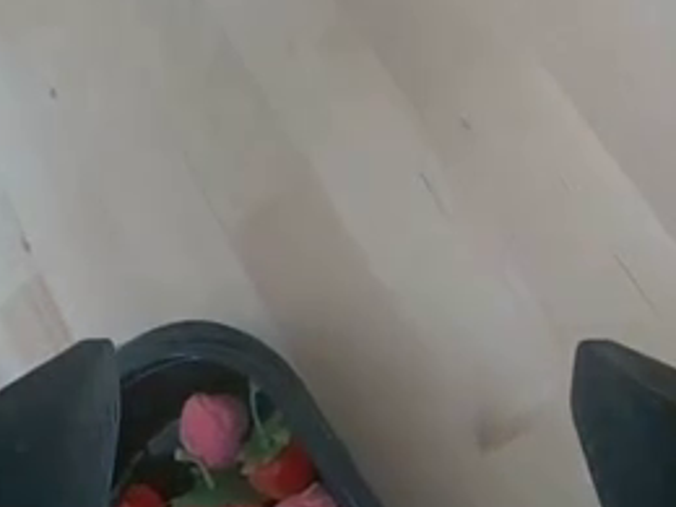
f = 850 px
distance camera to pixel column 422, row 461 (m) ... 0.315
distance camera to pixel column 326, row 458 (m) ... 0.274
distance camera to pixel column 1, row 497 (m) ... 0.070
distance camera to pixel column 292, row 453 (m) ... 0.310
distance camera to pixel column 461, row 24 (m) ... 0.321
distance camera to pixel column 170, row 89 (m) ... 0.373
